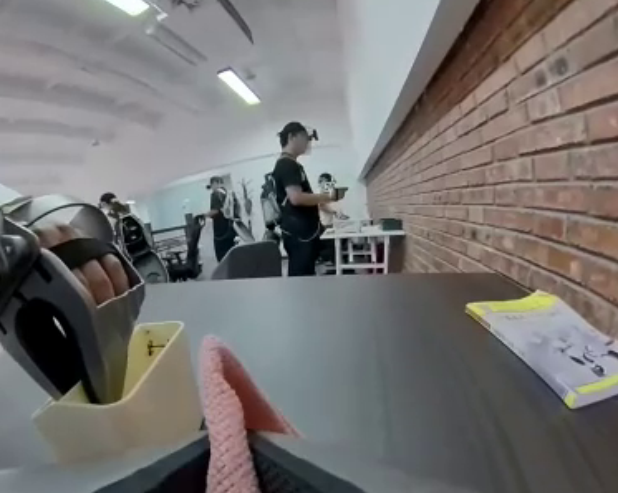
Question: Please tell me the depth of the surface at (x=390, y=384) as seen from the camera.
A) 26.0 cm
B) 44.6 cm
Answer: A

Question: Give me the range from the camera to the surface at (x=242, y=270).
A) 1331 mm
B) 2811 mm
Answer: A

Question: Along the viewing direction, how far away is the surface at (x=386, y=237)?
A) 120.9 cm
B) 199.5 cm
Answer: B

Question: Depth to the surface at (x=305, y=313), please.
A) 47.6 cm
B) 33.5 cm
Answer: A

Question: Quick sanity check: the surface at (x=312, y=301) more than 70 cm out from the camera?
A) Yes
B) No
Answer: B

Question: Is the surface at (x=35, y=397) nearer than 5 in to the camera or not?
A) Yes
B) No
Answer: B

